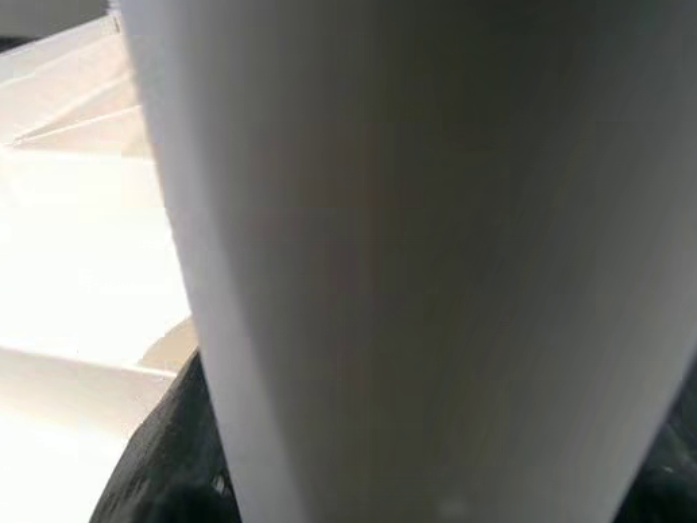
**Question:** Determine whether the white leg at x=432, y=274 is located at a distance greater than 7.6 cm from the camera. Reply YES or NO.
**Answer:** NO.

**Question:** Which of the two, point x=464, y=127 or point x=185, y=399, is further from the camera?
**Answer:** point x=185, y=399

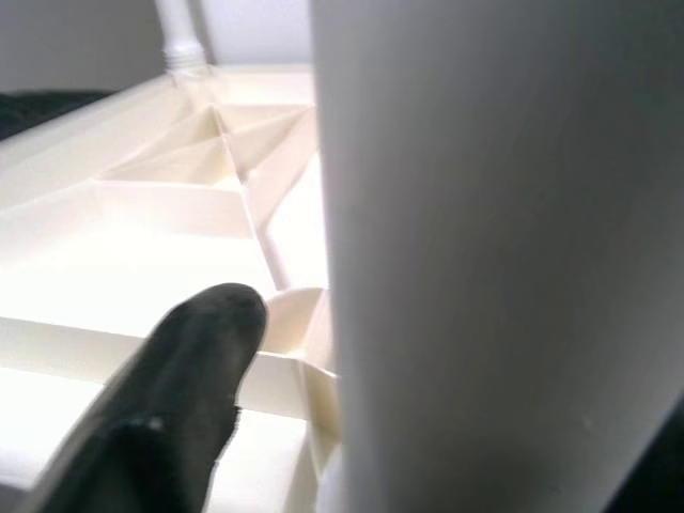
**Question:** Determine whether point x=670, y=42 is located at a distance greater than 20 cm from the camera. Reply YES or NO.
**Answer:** NO.

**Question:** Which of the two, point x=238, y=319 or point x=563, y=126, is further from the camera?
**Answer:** point x=563, y=126

